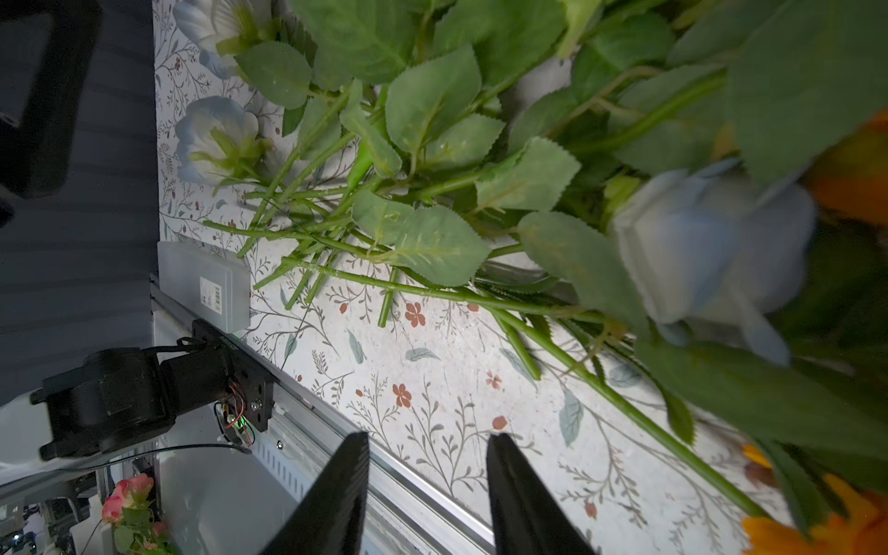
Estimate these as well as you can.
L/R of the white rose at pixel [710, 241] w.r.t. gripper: right
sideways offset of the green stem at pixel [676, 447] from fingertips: right by 10.7 centimeters
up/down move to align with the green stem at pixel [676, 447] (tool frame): down by 3.8 centimeters
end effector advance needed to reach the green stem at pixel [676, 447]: 2.8 centimeters
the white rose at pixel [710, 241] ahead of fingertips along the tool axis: 1.9 centimeters
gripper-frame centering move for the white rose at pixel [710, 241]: right by 7.8 centimeters, up by 5.6 centimeters
